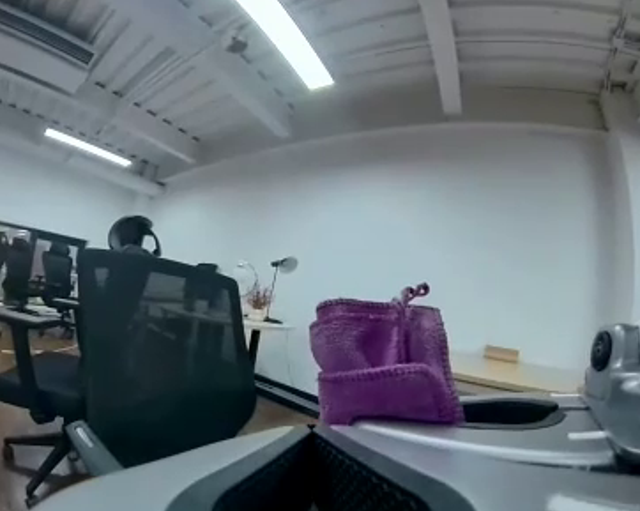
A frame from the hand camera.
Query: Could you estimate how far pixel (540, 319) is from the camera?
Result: 159.5 centimeters
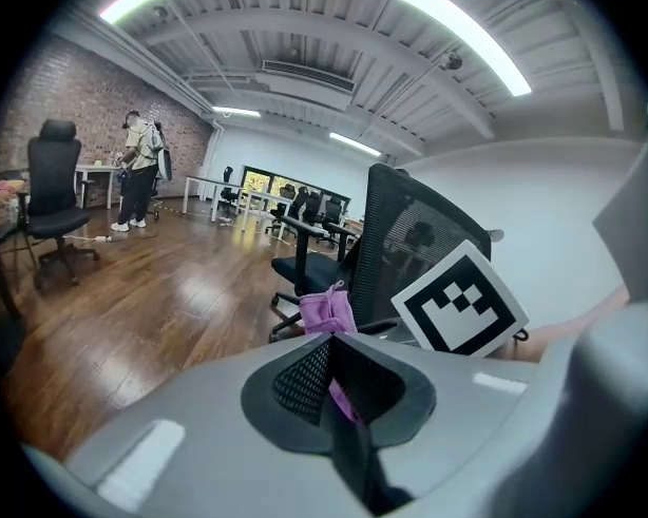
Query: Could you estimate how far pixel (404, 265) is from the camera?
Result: 27.0 centimeters
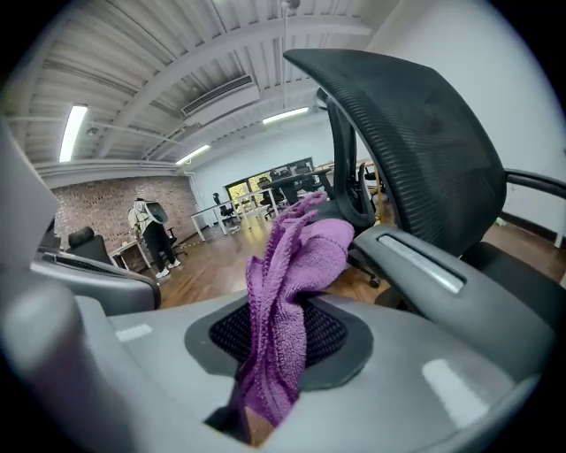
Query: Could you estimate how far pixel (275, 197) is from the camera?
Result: 320.2 centimeters
